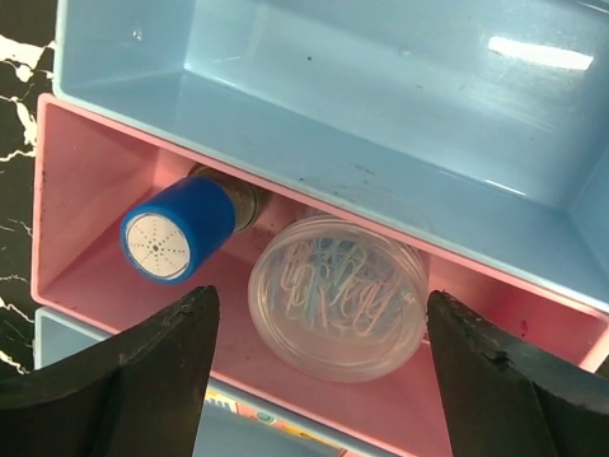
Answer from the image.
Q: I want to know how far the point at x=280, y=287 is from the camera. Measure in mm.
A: 168
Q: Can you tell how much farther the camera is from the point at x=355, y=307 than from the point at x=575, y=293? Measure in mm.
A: 49
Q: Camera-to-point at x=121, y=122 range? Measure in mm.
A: 137
